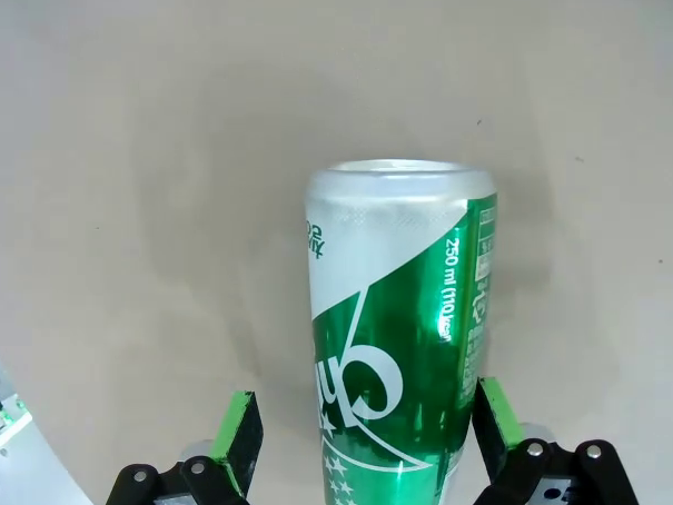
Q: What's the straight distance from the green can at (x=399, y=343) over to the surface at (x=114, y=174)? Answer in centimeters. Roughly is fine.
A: 14
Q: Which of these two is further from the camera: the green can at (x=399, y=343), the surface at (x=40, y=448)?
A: surface at (x=40, y=448)
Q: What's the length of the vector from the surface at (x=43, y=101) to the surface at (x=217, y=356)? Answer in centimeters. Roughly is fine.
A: 15
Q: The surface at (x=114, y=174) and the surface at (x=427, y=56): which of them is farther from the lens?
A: surface at (x=114, y=174)
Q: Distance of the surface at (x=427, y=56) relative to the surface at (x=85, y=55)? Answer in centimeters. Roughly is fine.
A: 14
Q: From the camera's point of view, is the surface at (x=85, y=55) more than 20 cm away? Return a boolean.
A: false
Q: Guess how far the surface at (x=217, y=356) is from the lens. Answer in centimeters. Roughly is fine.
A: 17
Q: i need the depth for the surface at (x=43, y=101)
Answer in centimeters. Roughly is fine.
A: 15
